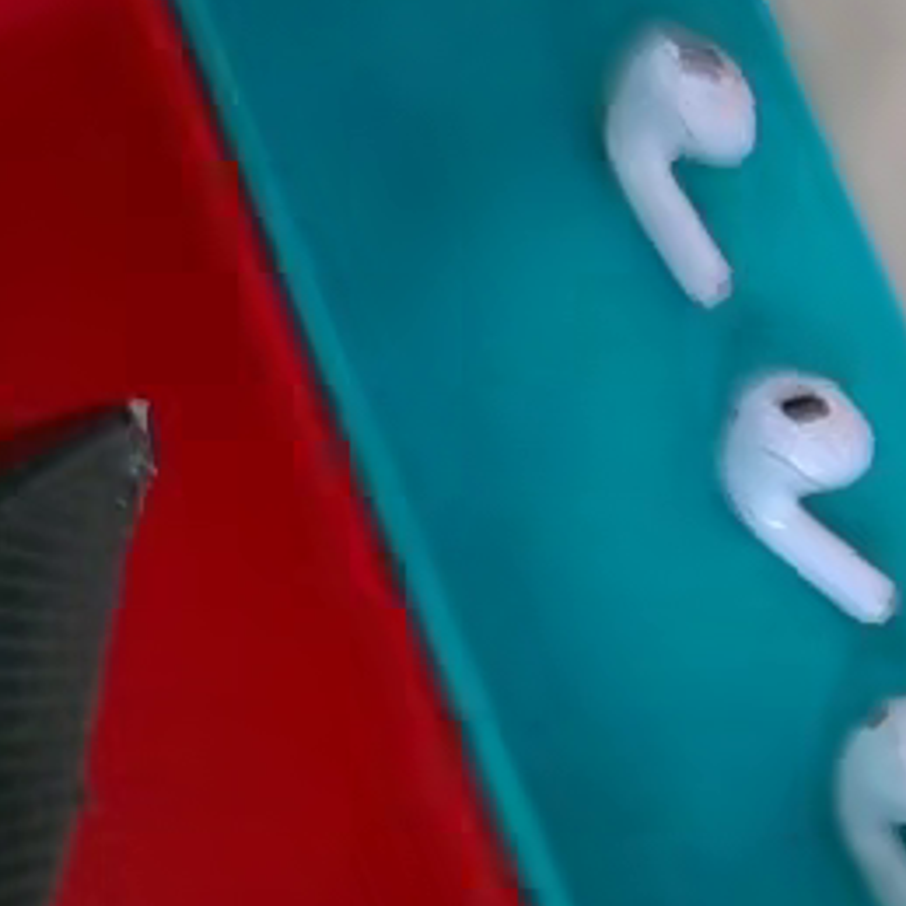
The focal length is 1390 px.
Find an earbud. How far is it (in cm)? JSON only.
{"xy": [680, 92], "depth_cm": 19.4}
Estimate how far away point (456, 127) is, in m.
0.198
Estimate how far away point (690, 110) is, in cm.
19.4
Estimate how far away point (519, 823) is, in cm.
16.1
